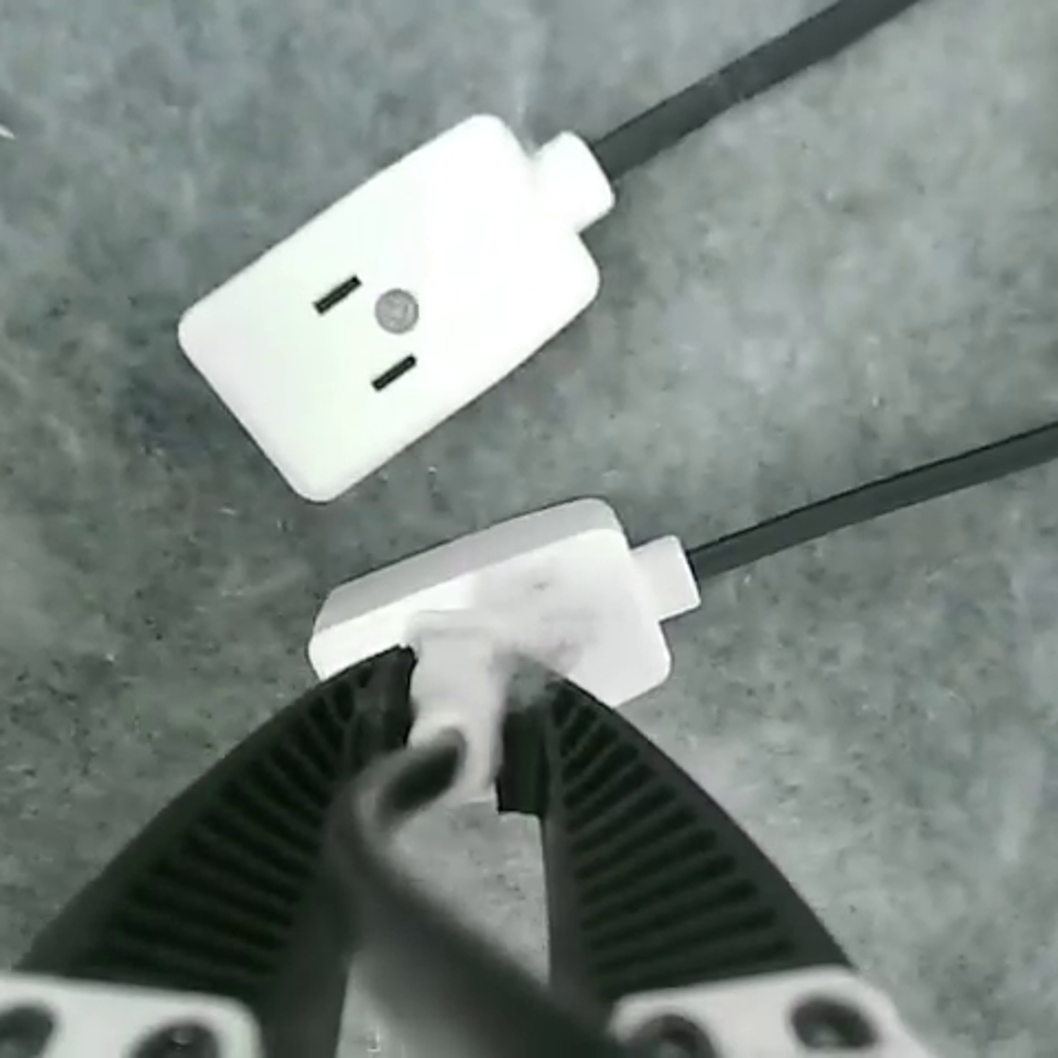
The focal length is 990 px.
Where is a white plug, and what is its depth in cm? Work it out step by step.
Pixel: (450, 265)
Edge pixels: (239, 420), (595, 163)
Size in pixels = √((595 - 239)² + (420 - 163)²) = 439 px
Physical size ≈ 5.7 cm
Distance = focal length × physical size / size in pixels = 990 × 5.7 / 439 = 12.9 cm
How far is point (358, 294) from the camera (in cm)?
12.6
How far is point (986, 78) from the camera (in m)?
0.137
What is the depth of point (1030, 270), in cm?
14.6
